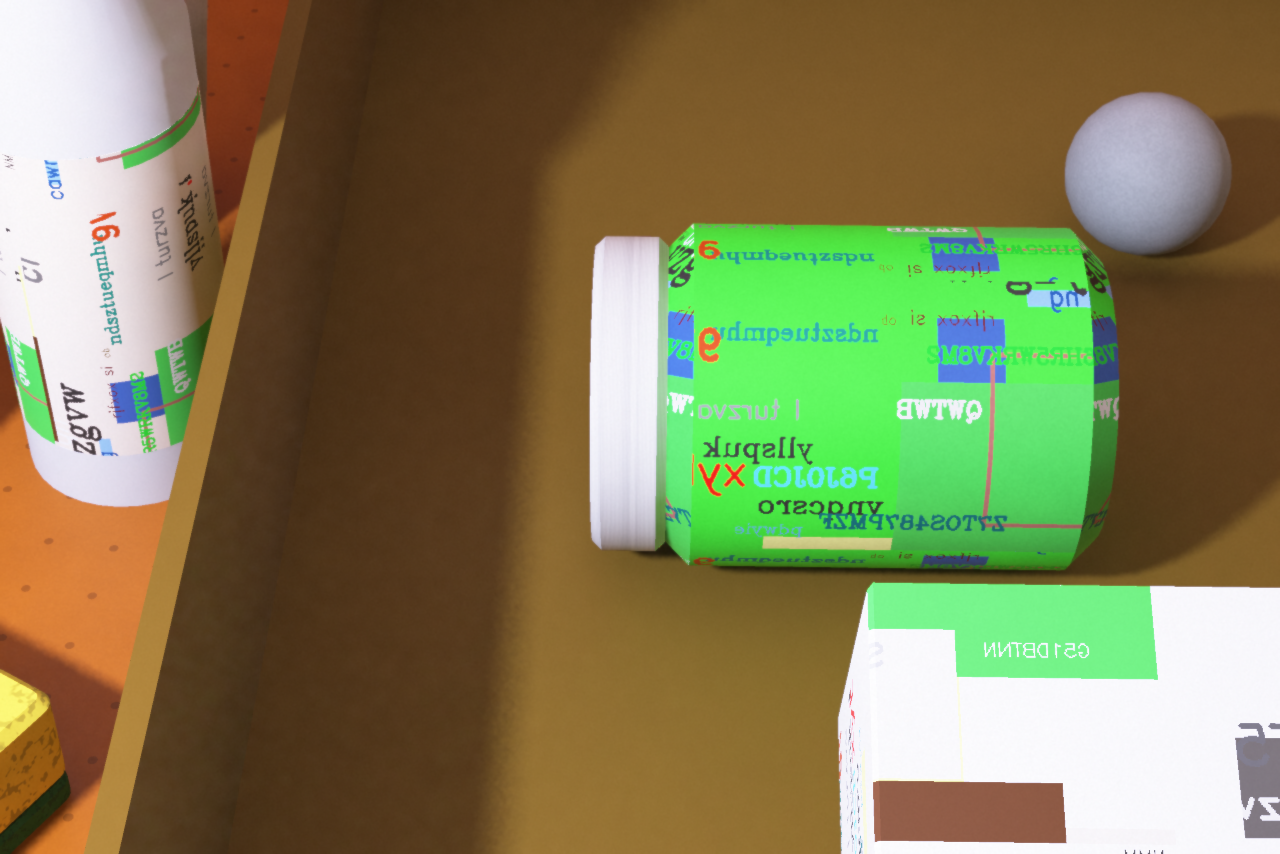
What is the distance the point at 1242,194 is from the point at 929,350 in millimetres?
185

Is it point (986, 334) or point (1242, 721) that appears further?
point (986, 334)

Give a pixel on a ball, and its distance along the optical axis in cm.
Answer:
(1148,173), 56.0 cm

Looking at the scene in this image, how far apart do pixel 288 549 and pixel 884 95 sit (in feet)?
0.742

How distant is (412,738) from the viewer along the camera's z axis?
467 mm

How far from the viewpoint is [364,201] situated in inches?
23.74

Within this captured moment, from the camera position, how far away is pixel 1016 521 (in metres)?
0.466

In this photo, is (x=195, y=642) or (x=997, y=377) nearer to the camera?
(x=195, y=642)

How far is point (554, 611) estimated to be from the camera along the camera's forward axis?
494 millimetres

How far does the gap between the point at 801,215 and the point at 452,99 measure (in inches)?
4.14

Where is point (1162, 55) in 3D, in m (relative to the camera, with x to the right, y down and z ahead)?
(0.145, -0.103, 0.657)

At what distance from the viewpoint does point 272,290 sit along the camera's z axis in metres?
0.489

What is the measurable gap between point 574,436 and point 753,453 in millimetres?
85

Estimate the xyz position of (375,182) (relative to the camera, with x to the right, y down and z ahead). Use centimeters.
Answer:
(-6.8, -6.3, 60.9)

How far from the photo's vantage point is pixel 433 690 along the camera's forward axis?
0.477 meters

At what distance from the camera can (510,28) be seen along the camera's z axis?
666 millimetres

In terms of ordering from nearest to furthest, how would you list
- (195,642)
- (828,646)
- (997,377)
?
(195,642) < (997,377) < (828,646)

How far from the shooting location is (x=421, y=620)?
1.613ft
